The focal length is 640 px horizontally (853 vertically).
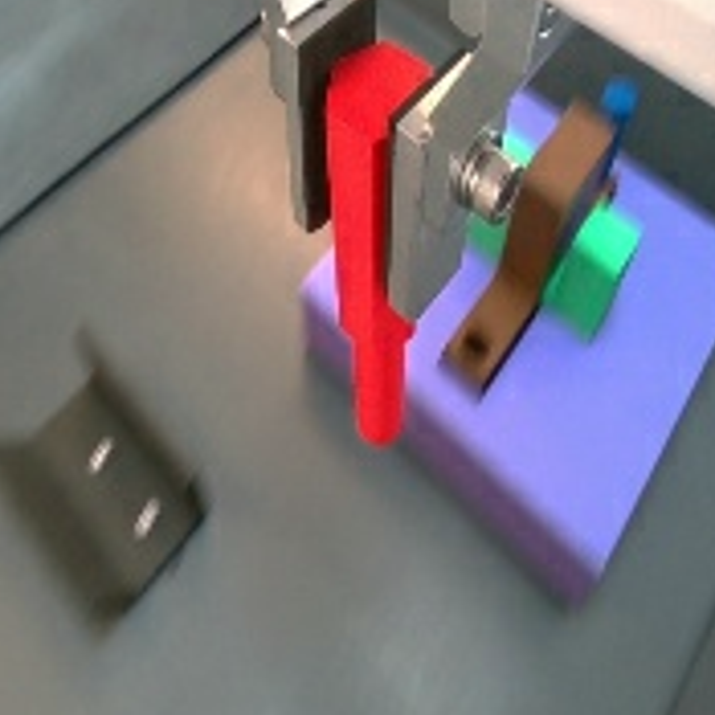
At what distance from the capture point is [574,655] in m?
0.390

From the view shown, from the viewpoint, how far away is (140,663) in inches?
14.93

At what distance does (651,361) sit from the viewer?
0.418m

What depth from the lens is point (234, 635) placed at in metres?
0.388

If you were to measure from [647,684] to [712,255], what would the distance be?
9.00 inches

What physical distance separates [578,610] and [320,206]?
32.4 cm

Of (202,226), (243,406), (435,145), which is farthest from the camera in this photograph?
(202,226)

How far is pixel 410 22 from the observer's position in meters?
0.642

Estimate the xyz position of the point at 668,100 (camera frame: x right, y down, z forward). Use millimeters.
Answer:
(250, -155, 518)

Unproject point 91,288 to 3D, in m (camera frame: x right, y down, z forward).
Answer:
(-0.209, -0.041, 0.494)

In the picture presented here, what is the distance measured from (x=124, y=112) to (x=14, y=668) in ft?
1.179

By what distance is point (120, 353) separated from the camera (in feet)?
1.544

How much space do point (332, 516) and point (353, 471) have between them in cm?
2.9

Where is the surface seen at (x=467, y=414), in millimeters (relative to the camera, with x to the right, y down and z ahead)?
(68, 27, 396)

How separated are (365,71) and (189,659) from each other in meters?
0.325

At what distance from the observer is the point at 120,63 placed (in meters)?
0.562

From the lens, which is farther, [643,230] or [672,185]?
[672,185]

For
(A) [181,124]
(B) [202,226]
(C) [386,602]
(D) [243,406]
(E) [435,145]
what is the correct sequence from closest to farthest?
(E) [435,145]
(C) [386,602]
(D) [243,406]
(B) [202,226]
(A) [181,124]

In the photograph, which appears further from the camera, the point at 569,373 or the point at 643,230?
the point at 643,230

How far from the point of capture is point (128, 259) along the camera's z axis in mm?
508

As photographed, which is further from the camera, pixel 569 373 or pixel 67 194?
pixel 67 194

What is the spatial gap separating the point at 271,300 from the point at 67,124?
0.220m

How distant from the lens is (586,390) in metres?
0.406
